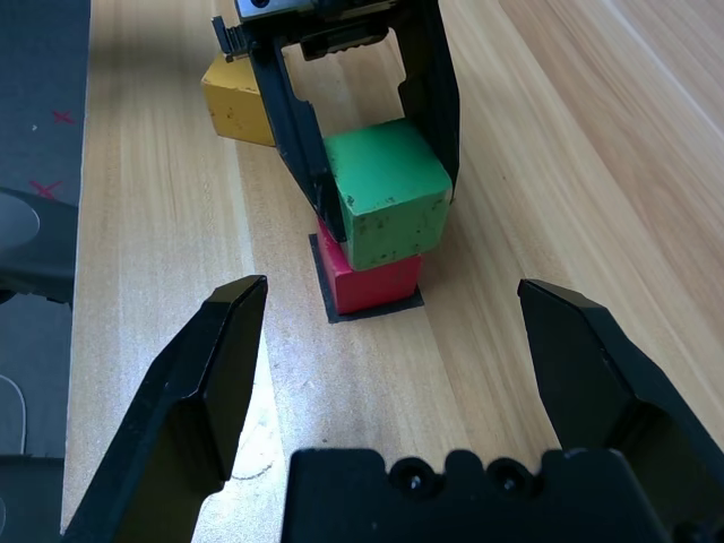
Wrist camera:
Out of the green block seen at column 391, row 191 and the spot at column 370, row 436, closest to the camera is the green block seen at column 391, row 191.
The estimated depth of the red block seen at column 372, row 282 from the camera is 8.2 inches.
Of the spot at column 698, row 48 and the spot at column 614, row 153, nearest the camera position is the spot at column 614, row 153.
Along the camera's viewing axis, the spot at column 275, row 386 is 8.2 inches out.
